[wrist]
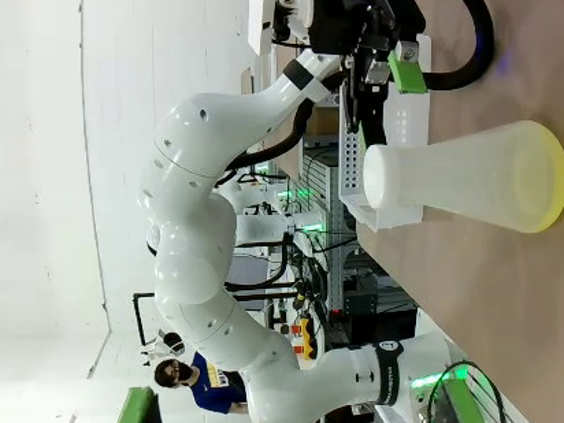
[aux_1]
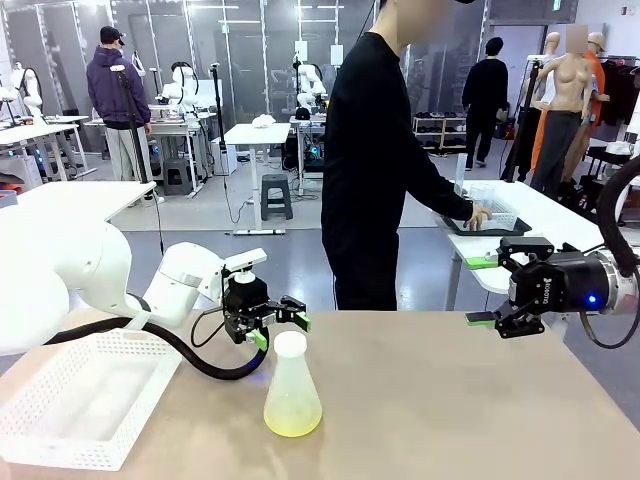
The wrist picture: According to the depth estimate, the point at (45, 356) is four hundred thirty-one centimetres from the camera.
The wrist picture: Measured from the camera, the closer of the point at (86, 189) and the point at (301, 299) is the point at (301, 299).
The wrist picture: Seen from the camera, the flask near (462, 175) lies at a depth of thirty-three centimetres.
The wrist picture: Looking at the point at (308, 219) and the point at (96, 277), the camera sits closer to the point at (308, 219).
